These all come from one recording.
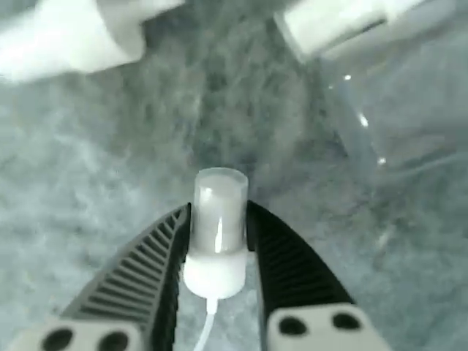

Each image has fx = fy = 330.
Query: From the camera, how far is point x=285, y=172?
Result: 12.1 cm or so.
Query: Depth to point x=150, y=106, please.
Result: Looks like 11.0 cm.
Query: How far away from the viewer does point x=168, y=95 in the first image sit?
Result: I'd estimate 10.8 cm.
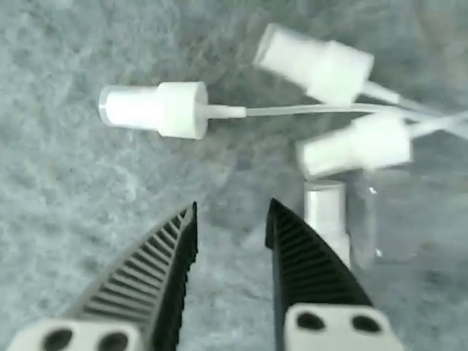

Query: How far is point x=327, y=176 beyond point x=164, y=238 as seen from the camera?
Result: 3.4 cm farther.
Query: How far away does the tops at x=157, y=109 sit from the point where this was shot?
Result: About 12.5 cm.
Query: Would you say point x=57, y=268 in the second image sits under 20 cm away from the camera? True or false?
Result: True
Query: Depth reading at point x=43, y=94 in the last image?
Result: Roughly 14.4 cm.
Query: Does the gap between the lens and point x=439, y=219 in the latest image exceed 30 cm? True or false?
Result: False
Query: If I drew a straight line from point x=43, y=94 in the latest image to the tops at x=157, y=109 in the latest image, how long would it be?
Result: I get 5.8 cm.
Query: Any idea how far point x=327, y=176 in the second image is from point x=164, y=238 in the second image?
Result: ~7.6 cm
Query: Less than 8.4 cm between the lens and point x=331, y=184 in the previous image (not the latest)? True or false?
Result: False
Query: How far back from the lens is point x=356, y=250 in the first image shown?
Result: It's about 13.7 cm away.
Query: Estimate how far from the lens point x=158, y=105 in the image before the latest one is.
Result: It's 11.0 cm away.
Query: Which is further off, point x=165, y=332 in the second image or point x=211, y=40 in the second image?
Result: Point x=211, y=40 in the second image, it's more distant.
